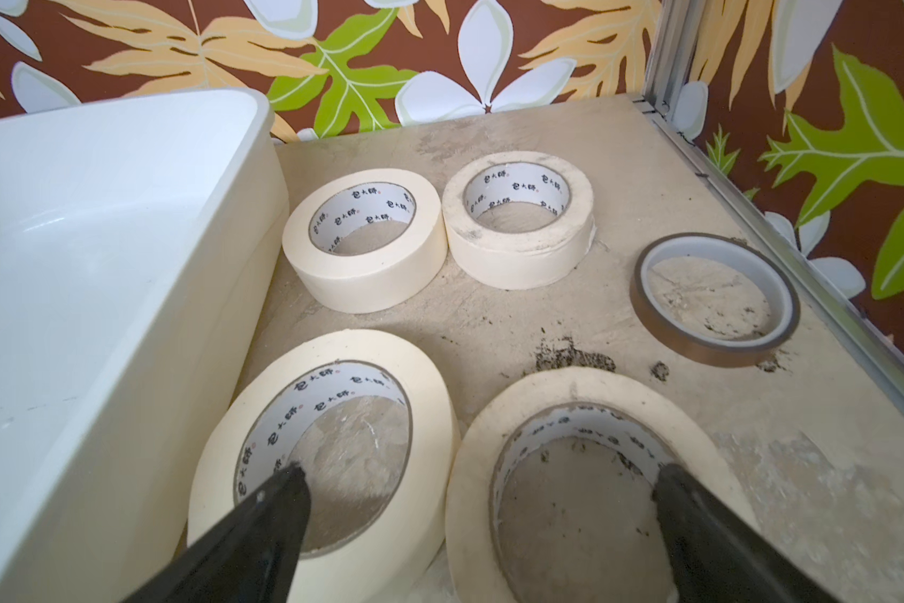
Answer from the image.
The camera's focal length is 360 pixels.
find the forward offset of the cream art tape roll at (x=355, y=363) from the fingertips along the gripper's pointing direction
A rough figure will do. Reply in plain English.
Around 4 inches to go.

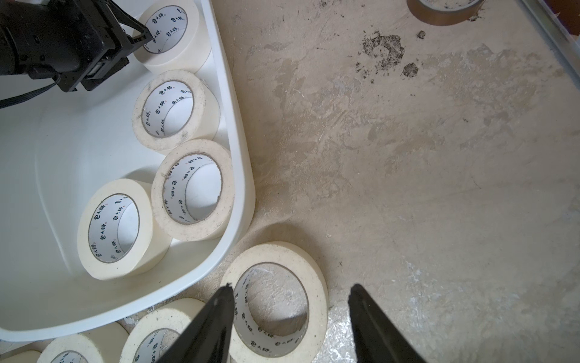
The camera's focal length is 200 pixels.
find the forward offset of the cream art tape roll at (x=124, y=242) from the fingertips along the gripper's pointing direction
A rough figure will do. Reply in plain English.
Around 6 inches to go.

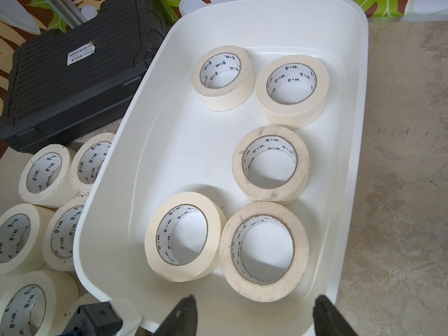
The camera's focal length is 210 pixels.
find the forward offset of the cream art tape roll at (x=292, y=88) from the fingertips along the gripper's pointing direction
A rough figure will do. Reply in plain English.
Around 14 inches to go.

